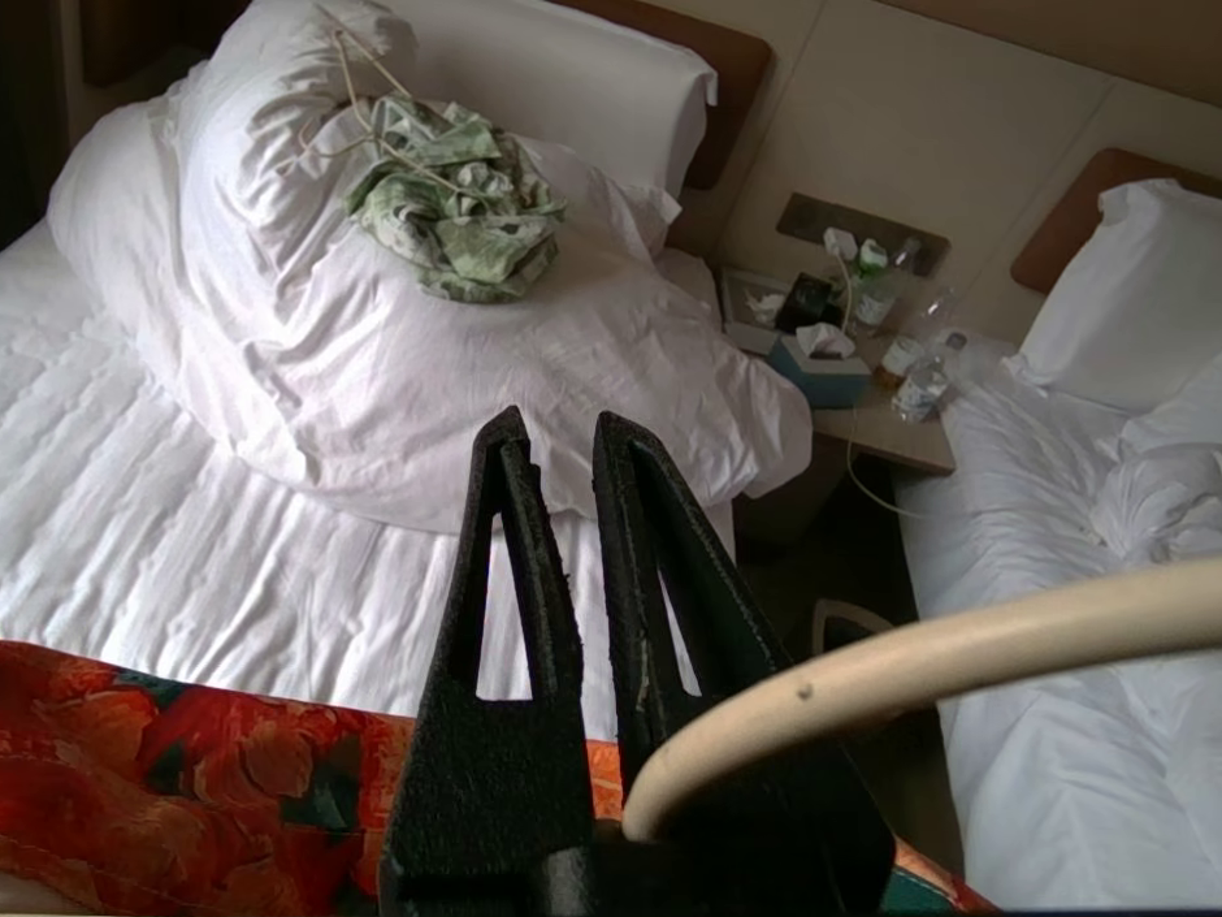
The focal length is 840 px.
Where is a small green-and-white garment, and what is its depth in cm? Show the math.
Location: (472, 232)
Opposite edges: (370, 116), (534, 280)
Size in pixels = √((534 − 370)² + (280 − 116)²) = 232 px
Actual size ≈ 28.9 cm
Distance from the camera = focal length × actual size / size in pixels = 840 × 28.9 / 232 = 104.6 cm
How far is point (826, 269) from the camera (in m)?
1.792
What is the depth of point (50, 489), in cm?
100.0
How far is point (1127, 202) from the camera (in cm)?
153.7
